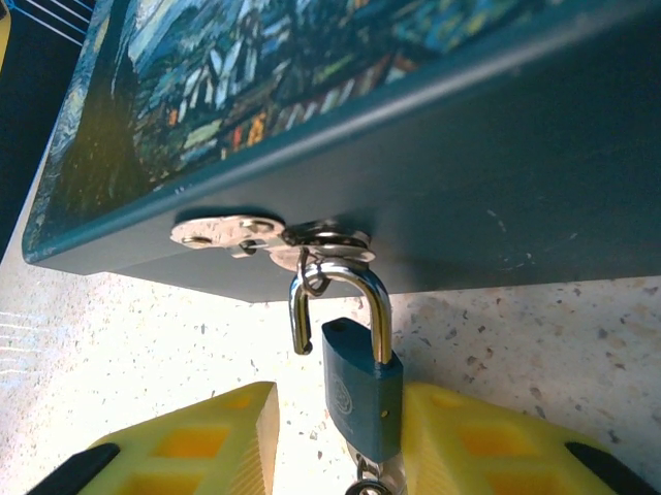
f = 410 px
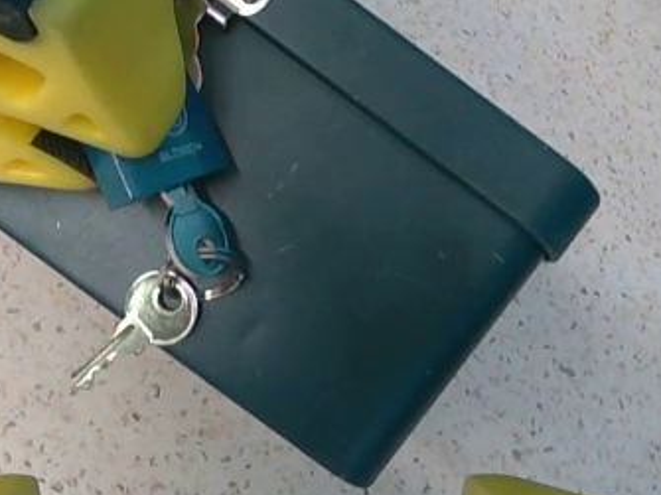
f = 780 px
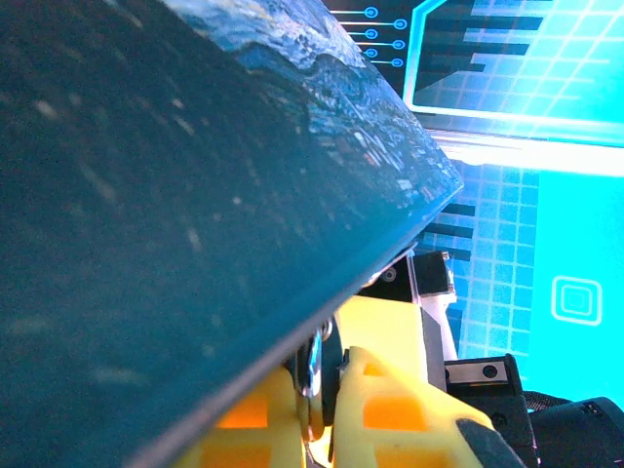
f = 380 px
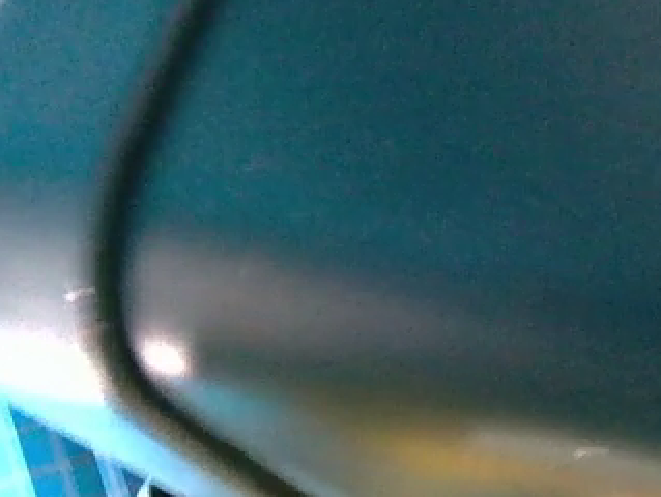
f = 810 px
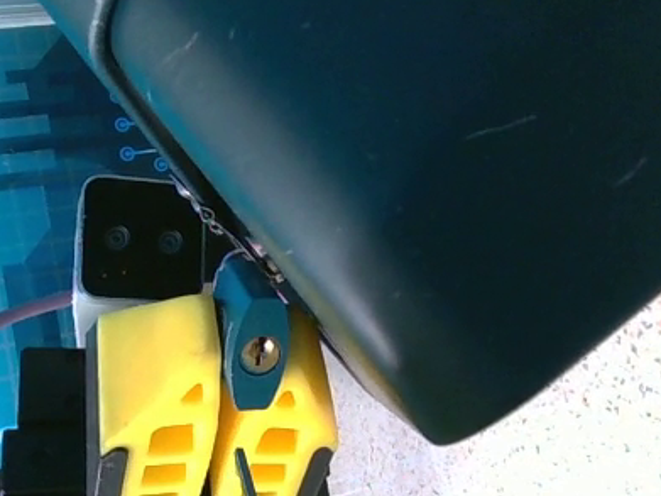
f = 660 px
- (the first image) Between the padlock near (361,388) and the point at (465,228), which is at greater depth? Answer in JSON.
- {"estimate": "padlock near (361,388)"}
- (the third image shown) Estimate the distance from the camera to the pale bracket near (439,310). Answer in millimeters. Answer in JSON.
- {"estimate_mm": 201}
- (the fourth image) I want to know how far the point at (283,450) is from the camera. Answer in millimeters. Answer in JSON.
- {"estimate_mm": 63}
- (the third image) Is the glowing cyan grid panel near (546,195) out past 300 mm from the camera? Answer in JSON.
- {"estimate": true}
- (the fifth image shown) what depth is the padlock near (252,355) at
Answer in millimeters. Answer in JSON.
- {"estimate_mm": 132}
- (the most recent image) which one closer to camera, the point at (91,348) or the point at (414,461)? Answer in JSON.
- {"estimate": "point at (91,348)"}
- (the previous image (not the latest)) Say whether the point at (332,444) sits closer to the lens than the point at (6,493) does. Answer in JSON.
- {"estimate": true}
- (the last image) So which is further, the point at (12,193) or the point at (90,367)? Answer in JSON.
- {"estimate": "point at (12,193)"}
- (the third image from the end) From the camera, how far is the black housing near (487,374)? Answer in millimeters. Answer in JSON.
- {"estimate_mm": 164}
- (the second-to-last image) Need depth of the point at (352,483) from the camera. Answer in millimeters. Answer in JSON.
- {"estimate_mm": 69}
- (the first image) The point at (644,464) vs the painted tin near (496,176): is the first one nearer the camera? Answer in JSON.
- {"estimate": false}
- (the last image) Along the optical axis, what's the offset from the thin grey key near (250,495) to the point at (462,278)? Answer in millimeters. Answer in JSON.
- {"estimate_mm": -90}
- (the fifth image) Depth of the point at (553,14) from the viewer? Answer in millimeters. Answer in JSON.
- {"estimate_mm": 62}
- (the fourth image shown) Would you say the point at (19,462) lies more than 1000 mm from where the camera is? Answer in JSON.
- {"estimate": false}
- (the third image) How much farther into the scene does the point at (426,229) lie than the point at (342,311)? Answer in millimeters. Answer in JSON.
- {"estimate_mm": 593}
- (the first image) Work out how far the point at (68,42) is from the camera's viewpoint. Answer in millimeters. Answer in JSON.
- {"estimate_mm": 603}
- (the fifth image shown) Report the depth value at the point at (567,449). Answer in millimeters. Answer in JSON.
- {"estimate_mm": 292}
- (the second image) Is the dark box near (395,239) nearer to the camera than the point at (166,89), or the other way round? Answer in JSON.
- {"estimate": "point at (166,89)"}
